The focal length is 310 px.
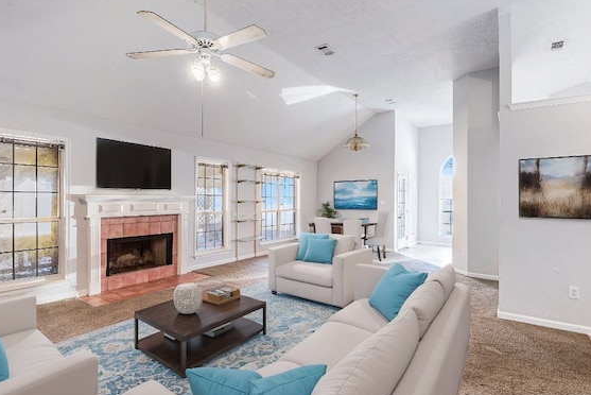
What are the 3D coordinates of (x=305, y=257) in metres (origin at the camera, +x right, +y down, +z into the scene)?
(0.12, 0.84, 4.38)

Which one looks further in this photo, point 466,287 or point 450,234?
point 450,234

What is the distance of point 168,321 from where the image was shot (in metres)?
2.49

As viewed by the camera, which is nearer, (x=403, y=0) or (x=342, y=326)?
(x=342, y=326)

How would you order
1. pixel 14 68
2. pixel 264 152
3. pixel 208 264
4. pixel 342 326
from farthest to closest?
pixel 264 152 → pixel 208 264 → pixel 14 68 → pixel 342 326

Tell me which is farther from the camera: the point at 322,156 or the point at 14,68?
the point at 322,156

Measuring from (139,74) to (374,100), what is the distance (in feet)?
16.3

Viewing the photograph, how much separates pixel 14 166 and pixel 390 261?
655 cm

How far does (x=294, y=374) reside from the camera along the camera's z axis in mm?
1083

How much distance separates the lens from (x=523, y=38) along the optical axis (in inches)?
167

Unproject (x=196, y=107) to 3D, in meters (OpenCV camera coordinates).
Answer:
(-1.64, -1.48, 5.05)

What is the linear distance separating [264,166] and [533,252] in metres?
5.30

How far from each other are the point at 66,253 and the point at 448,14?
5.66 metres

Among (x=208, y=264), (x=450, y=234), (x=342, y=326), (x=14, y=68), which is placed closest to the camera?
(x=342, y=326)

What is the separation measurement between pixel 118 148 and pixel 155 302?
7.72 feet

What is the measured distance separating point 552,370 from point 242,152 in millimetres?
5810

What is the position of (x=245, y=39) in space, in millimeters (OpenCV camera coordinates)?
(-369, -1154, 2253)

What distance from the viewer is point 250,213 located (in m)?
7.13

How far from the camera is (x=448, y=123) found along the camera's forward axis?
8981mm

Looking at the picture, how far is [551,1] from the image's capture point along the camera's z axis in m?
3.54

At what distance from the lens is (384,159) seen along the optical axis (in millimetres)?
8216

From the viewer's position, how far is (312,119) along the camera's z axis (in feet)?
23.4

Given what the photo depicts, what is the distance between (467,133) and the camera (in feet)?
18.4
